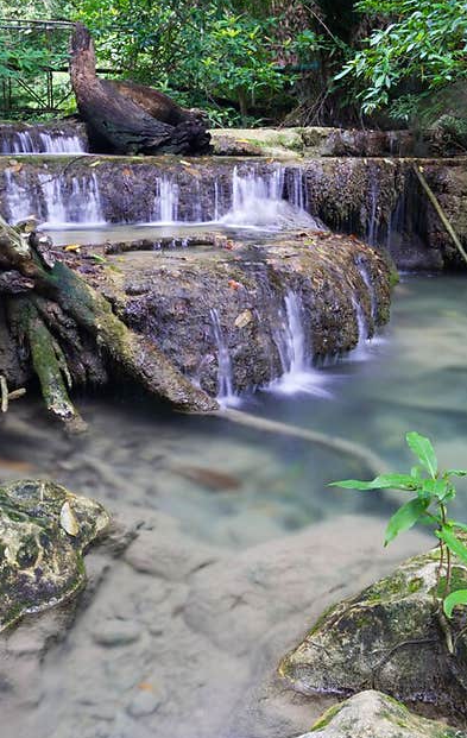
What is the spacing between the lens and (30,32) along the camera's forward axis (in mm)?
10986

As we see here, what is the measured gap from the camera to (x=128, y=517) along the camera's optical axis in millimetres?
3232

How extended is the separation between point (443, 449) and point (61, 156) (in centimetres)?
565

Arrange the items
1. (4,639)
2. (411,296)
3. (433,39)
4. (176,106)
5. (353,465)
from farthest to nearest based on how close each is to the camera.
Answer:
(176,106) → (411,296) → (433,39) → (353,465) → (4,639)

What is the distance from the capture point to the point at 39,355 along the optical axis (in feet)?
13.8

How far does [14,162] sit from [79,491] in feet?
16.3

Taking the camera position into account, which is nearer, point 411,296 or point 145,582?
point 145,582

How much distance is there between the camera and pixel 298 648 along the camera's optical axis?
7.34 feet

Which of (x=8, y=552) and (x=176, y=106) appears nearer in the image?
(x=8, y=552)

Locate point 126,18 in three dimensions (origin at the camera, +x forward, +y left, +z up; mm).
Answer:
(10742, 1478, 5016)

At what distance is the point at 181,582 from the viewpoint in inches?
109

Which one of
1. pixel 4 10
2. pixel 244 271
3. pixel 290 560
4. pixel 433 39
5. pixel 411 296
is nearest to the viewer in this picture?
pixel 290 560

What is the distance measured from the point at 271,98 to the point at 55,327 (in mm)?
11207

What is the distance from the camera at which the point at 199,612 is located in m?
2.59

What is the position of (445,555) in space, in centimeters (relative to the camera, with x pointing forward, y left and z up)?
(210, -63, -55)

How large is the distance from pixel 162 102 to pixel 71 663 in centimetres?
848

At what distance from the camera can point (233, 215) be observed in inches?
310

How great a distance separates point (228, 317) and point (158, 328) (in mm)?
479

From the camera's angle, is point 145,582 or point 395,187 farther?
point 395,187

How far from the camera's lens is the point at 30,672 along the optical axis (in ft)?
7.50

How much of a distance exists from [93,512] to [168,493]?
17.9 inches

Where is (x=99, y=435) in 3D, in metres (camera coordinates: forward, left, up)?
(4.03, 0.70, -0.36)

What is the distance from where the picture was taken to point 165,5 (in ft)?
34.6
